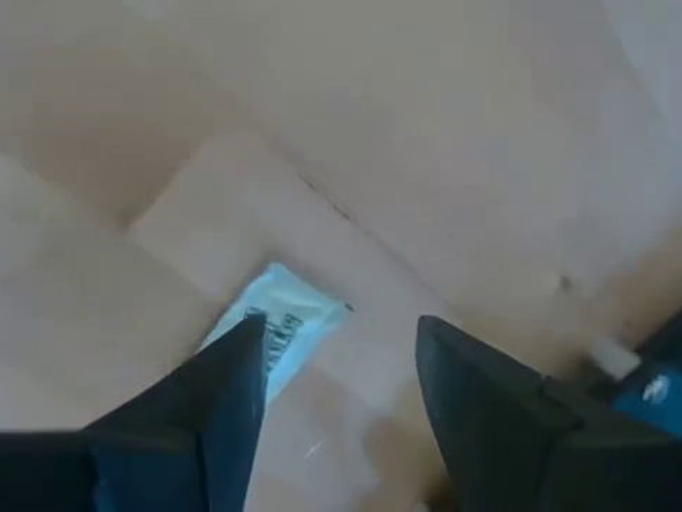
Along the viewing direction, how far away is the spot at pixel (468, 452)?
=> approx. 3.4 inches
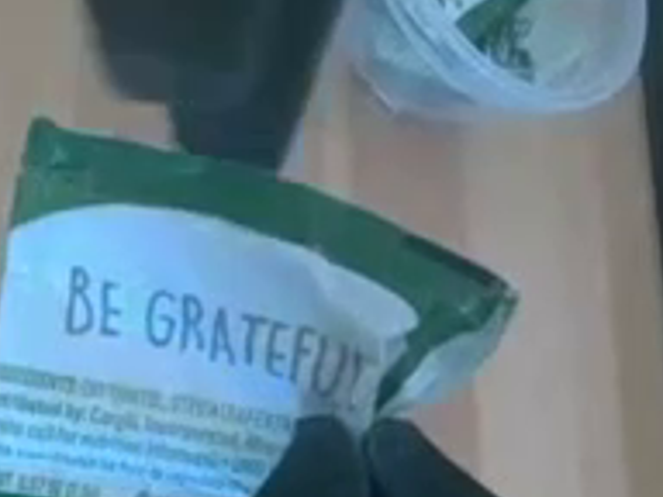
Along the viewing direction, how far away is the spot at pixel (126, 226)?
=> approx. 4.3 inches
